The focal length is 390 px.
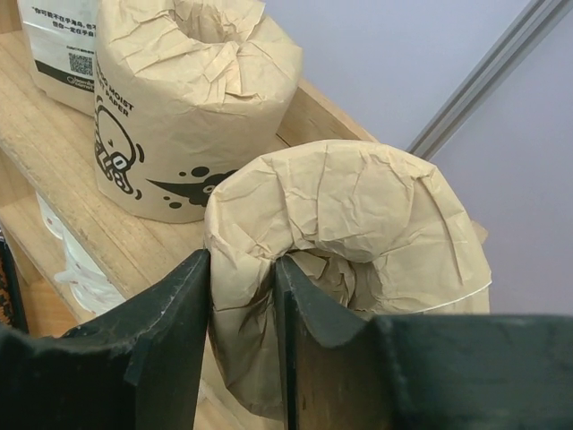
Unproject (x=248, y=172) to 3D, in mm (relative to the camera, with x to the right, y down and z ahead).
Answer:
(-14, -15, 136)

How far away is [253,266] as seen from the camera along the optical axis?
128 millimetres

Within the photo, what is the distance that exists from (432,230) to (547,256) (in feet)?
1.277

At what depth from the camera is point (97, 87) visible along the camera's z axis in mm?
193

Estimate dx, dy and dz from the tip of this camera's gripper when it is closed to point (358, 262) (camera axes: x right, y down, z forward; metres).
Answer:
(0.047, 0.003, 0.014)

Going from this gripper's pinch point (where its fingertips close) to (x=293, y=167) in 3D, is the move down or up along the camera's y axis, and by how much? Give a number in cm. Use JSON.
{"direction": "up", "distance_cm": 3.4}

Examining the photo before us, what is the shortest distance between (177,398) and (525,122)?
549 millimetres

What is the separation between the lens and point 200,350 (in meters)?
0.123

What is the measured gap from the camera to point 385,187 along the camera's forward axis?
0.141 meters

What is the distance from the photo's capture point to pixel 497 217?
20.47 inches

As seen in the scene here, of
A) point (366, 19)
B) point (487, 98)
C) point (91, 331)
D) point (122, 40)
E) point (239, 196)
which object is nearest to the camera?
point (91, 331)

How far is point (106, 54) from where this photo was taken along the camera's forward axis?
0.550 ft

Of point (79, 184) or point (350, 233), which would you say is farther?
point (79, 184)

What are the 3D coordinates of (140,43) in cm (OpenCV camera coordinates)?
(-6.6, -7.7, 16.6)

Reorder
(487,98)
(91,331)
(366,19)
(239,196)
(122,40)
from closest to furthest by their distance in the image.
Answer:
1. (91,331)
2. (239,196)
3. (122,40)
4. (366,19)
5. (487,98)

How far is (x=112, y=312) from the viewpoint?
0.273 feet

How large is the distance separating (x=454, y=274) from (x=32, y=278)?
2.134ft

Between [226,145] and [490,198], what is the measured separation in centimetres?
45.3

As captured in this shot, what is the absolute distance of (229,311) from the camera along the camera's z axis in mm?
131

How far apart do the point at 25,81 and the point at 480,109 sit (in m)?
0.563

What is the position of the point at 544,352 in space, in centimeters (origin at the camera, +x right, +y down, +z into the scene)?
(2.2, 1.2, 3.4)

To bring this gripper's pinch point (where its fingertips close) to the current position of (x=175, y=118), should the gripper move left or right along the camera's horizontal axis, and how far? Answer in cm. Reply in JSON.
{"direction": "left", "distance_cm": 3.4}

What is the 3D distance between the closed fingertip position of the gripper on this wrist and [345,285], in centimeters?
4.9

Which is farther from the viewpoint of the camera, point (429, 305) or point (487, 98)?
point (487, 98)

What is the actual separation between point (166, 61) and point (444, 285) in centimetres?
14.8

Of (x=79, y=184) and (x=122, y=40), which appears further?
(x=79, y=184)

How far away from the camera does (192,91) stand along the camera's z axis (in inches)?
6.59
